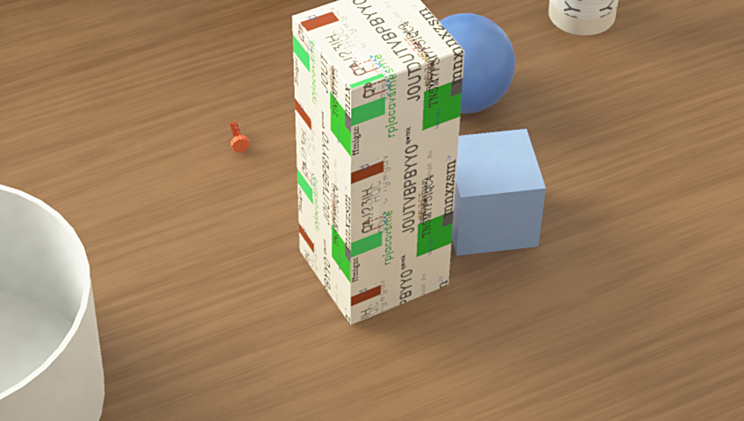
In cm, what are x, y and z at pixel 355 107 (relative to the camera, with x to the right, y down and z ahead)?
(-0.8, -5.4, 84.0)

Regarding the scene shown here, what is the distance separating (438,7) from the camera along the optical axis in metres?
1.174

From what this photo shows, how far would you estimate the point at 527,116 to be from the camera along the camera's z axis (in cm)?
109.6

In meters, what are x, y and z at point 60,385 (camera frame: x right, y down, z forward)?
(-0.163, 0.092, 0.847)

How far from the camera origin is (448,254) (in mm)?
969

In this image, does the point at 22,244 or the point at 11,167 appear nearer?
the point at 22,244

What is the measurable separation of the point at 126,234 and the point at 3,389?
0.452 ft

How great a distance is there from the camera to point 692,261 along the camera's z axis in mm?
1007

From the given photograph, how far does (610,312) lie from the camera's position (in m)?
0.977

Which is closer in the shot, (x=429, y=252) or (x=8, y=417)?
(x=8, y=417)

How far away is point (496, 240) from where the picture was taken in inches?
39.51

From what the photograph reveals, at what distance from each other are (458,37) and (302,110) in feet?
0.592

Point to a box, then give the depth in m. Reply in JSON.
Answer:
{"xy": [376, 149], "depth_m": 0.871}

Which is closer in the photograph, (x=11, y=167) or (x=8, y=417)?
(x=8, y=417)

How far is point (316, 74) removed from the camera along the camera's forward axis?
86.9cm

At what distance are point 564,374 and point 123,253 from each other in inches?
11.15

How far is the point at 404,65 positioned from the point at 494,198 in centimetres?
16.0

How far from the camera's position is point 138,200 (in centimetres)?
103.8
